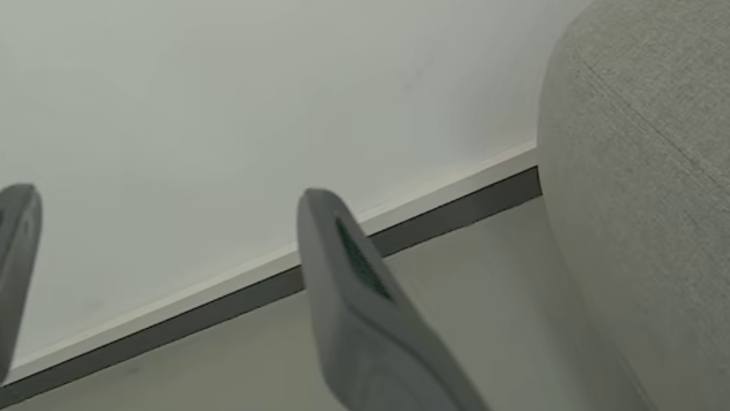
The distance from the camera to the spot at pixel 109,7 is 0.579 m.
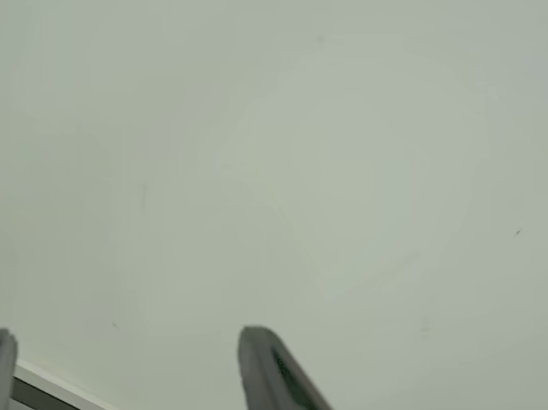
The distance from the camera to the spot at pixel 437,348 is 0.836 m.
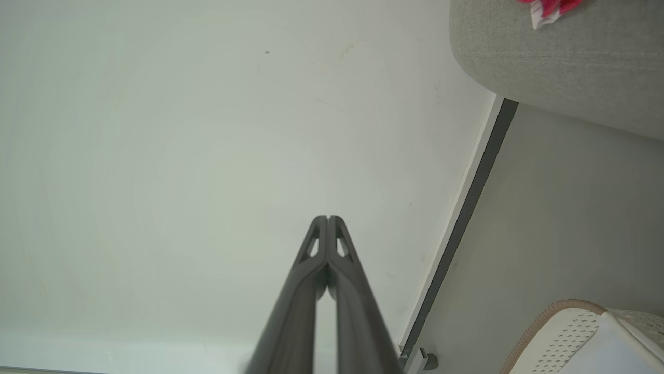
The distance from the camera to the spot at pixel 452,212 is 0.738 m.
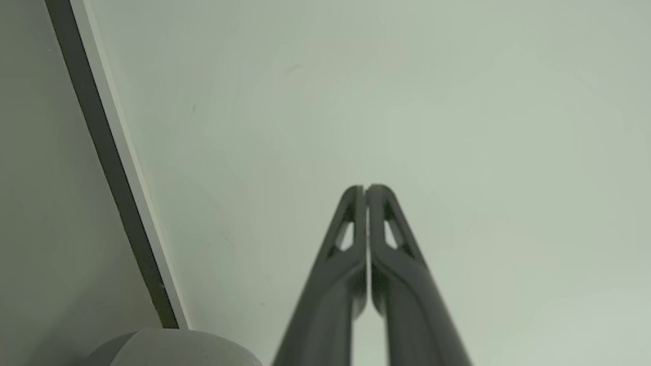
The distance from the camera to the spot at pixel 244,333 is 0.990 m.
